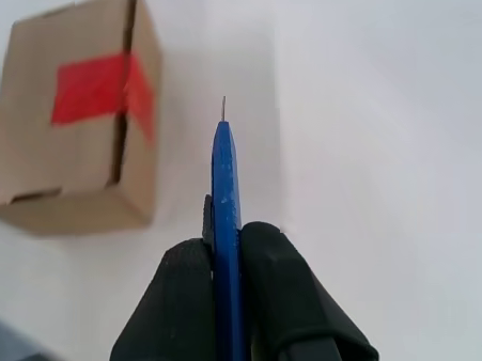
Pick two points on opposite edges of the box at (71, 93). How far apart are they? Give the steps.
Real size ~ 15.4 cm
Edge pixels: (65, 234), (76, 5)
Size in the image = sqrt((76 - 65)**2 + (234 - 5)**2) = 229 px
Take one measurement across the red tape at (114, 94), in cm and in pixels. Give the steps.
Real size ~ 6.0 cm
Edge pixels: (57, 87), (153, 99)
Size in the image = sqrt((153 - 57)**2 + (99 - 87)**2) = 97 px
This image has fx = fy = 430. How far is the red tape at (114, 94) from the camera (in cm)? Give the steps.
Distance = focal length * real size / size in the image = 430 * 6.0 / 97 = 26.6 cm
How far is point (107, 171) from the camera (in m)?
0.230
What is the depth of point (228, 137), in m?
0.110
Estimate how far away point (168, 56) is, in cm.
32.6
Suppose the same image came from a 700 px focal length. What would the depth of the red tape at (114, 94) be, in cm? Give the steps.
Distance = focal length * real size / size in the image = 700 * 6.0 / 97 = 43.3 cm
